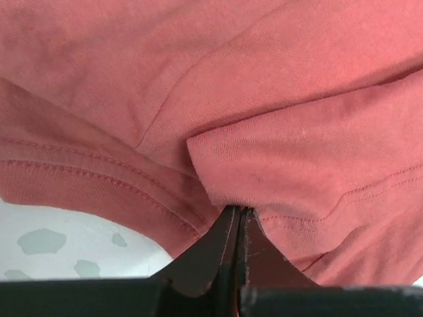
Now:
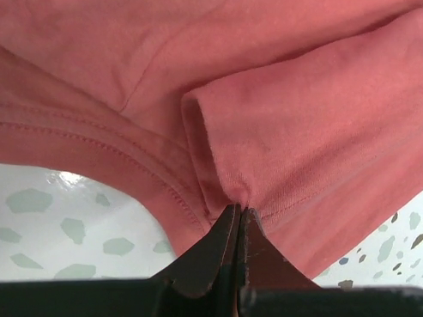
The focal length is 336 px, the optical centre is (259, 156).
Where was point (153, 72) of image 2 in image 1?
[172, 104]
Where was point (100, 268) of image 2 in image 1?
hidden
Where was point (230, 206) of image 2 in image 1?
on the gripper
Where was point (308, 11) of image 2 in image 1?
[344, 34]
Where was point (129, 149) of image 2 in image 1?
[146, 187]
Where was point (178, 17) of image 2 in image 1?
[200, 45]
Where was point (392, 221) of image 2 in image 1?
out of view
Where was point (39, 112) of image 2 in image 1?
[51, 149]
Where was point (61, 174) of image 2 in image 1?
[75, 213]
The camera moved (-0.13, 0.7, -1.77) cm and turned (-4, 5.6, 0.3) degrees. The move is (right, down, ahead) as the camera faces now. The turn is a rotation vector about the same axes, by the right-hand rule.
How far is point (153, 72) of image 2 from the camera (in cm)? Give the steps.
Match in image 1: (172, 104)
Lens distortion: small
With the camera's turn undone = (172, 104) rotated by (4, -5.6, -0.3) degrees = (134, 78)
Shift in x = 134 - 153 = -19 px
Pixels from centre = 134 - 259 = -125 px
Depth = (focal length × move right - pixels from centre × move ahead) / shift = (336 × (-0.13) - (-125) × (-1.77)) / (-19) = (-43.68 - 221.25) / (-19) = -264.93 / (-19) = 13.9 cm
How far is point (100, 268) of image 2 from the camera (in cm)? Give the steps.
Match in image 1: hidden, so can't triangulate
Depth by eye ≈ 18.4 cm
